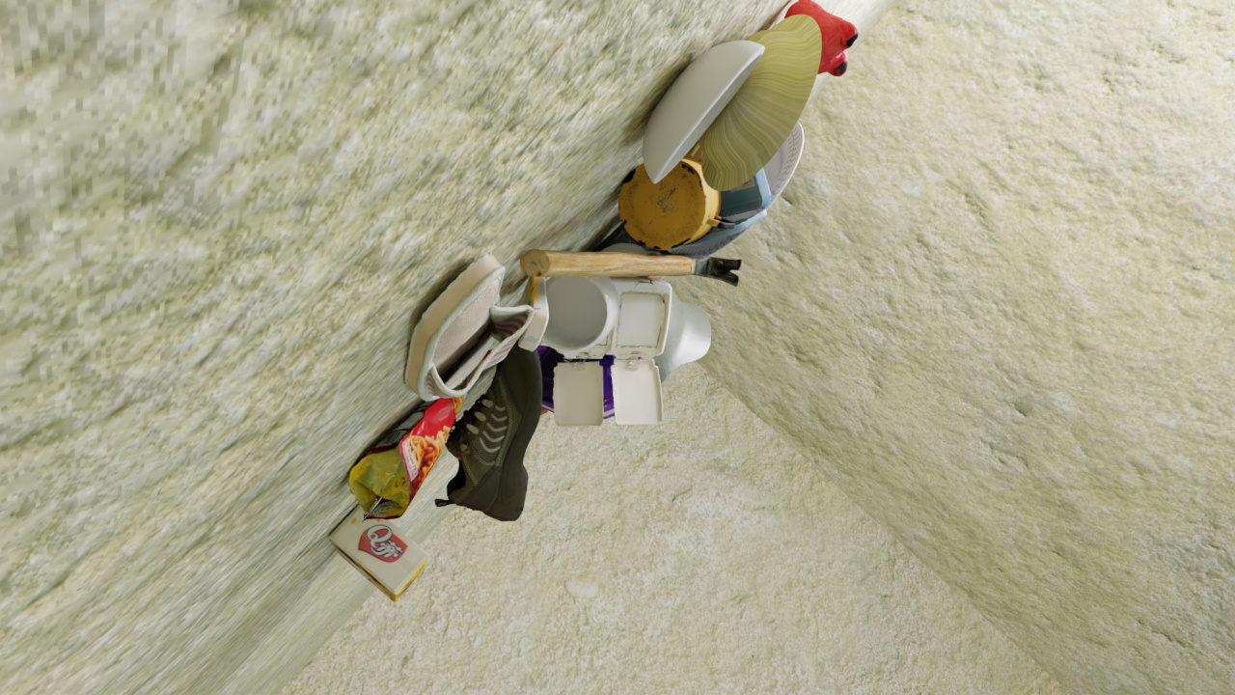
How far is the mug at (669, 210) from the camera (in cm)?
96.6
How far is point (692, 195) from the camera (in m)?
1.046
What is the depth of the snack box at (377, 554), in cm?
116.2
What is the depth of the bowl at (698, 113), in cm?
78.1
